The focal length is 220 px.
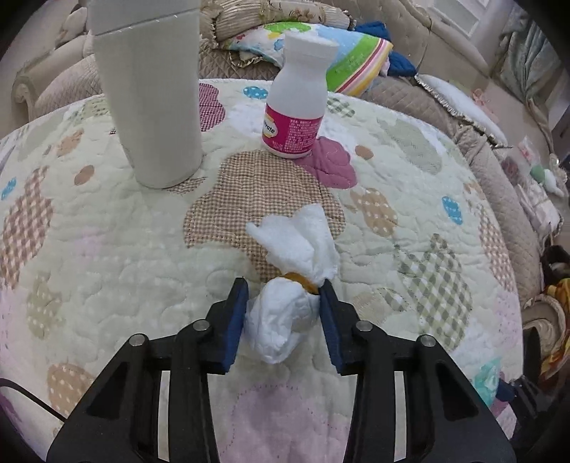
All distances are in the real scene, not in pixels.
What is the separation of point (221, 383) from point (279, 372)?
3.5cm

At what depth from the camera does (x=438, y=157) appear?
262mm

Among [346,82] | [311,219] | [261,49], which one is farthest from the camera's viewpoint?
[346,82]

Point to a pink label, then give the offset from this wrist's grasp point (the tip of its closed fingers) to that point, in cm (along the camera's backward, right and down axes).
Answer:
(294, 132), offset (-3.3, 1.0, -11.5)

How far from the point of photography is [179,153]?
0.443 ft

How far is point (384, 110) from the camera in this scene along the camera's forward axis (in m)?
0.291

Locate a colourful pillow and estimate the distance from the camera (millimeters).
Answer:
[356,53], 566 millimeters

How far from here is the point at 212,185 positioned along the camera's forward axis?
0.529 ft

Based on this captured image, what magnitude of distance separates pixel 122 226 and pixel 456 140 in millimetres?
1268

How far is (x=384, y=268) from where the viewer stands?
6.10 inches

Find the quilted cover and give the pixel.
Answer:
(107, 249)

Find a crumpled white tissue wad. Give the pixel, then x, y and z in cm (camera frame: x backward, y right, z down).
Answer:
(285, 321), at (-9.9, 0.2, 4.2)

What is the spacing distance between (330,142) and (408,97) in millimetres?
840

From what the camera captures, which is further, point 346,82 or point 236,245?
point 346,82

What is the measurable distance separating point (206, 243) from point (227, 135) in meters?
0.113

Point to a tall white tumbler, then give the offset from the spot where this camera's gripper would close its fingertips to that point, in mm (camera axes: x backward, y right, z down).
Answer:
(153, 107), offset (37, -72, -106)

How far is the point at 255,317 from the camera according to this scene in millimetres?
99

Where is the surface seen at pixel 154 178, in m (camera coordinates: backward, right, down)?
(-0.140, -0.095, -0.041)

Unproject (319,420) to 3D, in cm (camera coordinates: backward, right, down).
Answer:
(-9.7, 2.3, 11.6)

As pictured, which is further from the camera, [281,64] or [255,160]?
[281,64]

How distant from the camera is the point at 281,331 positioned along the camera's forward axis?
0.314 feet

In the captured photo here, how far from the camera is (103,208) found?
133mm
